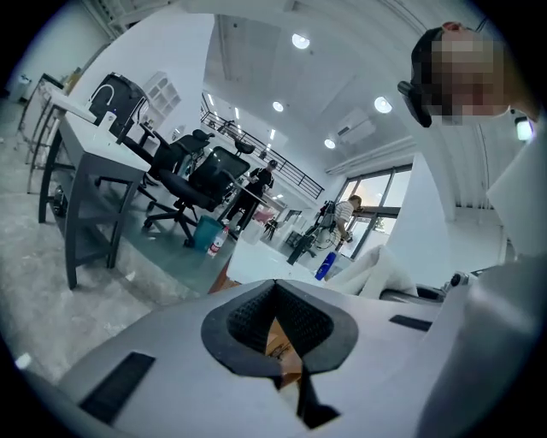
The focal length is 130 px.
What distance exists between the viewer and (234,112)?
19.928 ft

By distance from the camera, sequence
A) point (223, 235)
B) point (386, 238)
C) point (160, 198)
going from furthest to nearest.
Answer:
1. point (386, 238)
2. point (160, 198)
3. point (223, 235)

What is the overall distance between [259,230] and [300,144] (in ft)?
24.957

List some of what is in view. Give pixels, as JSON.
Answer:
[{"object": "cloth", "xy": [376, 269]}]

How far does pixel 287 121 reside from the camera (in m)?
5.980

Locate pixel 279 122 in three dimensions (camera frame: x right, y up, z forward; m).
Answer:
(0.362, 5.116, 6.206)

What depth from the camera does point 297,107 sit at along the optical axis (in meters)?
4.988

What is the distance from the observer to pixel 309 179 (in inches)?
269.21

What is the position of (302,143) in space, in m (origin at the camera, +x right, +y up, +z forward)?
(1.643, 4.132, 6.714)

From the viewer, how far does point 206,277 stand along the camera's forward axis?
850 millimetres

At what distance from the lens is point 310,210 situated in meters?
6.873

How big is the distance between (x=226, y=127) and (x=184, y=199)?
739.8cm

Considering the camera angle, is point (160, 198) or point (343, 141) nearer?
point (160, 198)

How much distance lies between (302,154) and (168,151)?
23.673 feet

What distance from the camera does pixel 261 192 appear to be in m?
2.595

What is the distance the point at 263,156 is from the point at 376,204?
5.805 meters

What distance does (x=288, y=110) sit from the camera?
5.408m

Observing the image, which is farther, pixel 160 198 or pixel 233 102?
pixel 233 102
